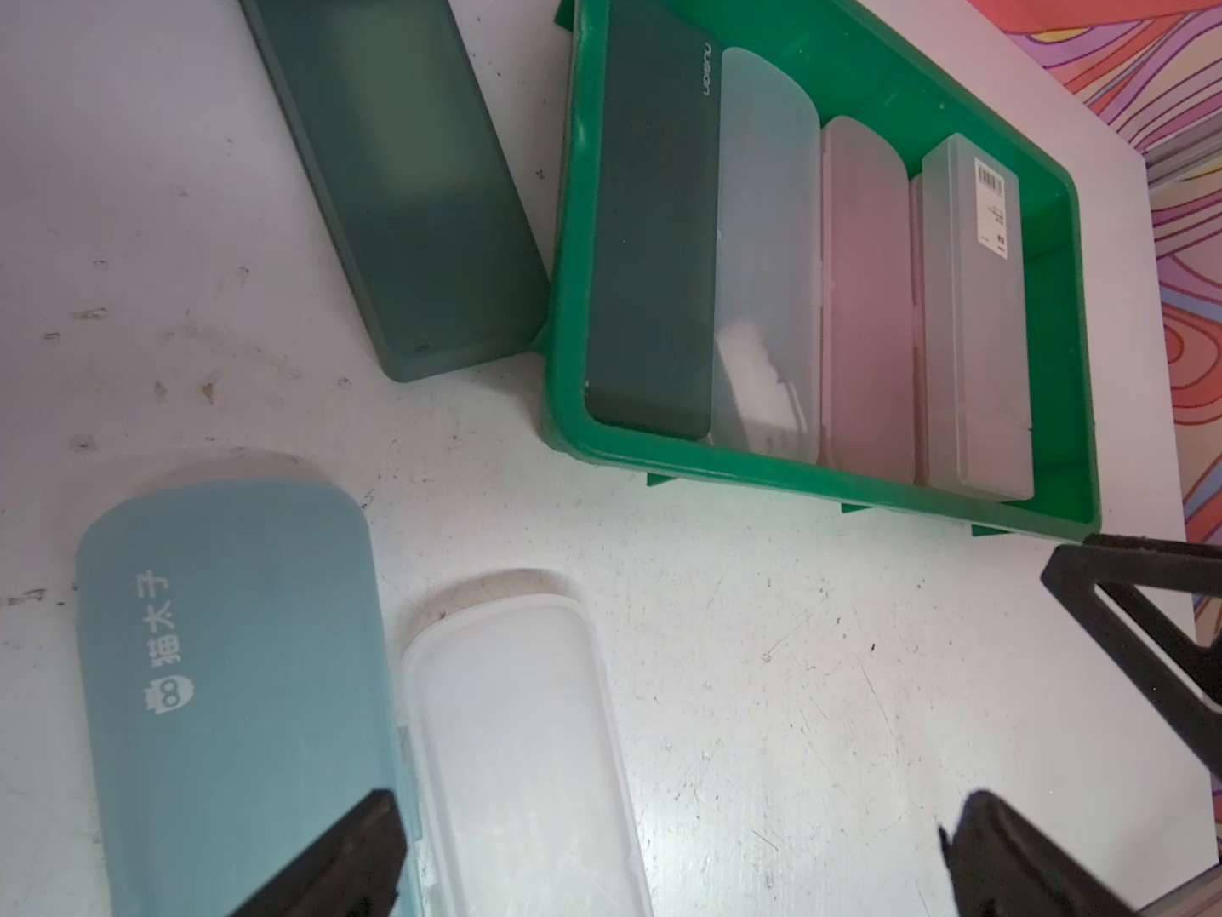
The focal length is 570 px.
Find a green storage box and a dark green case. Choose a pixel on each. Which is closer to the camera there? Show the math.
Green storage box: at (869, 77), depth ≈ 32.5 cm
Dark green case: at (369, 67), depth ≈ 20.9 cm
Comparison: 20.9 < 32.5
Closer to the camera: dark green case
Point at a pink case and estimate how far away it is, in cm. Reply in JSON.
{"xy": [869, 390], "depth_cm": 32.8}
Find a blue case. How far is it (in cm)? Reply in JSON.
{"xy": [244, 737], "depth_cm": 17.3}
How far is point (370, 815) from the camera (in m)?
0.088
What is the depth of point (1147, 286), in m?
0.616
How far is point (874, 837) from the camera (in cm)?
32.2
